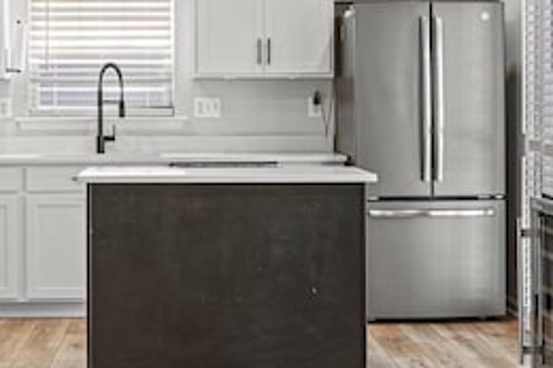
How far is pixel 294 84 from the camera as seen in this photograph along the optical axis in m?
7.46

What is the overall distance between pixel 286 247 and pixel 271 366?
0.49 meters

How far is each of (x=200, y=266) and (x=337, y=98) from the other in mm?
2233

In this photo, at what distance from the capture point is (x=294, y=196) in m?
5.21

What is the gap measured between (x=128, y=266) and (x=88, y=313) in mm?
249

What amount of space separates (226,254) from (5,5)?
2601 mm

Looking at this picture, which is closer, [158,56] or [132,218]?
[132,218]

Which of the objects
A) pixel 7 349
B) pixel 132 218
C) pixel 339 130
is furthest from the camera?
pixel 339 130

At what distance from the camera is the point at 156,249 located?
16.9 feet

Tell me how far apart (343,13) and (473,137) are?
3.23ft

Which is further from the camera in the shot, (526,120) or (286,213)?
(526,120)

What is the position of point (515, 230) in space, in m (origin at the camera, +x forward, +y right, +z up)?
(7.02, 1.30, -0.25)

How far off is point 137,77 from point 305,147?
42.2 inches

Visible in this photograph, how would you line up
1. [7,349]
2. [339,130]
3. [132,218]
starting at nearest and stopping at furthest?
1. [132,218]
2. [7,349]
3. [339,130]

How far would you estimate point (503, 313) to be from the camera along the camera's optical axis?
22.6ft

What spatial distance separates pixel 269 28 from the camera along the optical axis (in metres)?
7.15

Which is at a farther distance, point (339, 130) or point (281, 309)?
point (339, 130)

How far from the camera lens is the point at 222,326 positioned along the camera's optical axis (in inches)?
205

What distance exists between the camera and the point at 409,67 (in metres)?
6.70

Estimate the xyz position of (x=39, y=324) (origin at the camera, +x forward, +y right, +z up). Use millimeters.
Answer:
(6757, -1260, -744)

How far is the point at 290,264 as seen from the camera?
5.23m

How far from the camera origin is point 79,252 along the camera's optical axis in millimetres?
6814

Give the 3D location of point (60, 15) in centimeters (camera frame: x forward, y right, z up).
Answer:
(736, -127, 98)
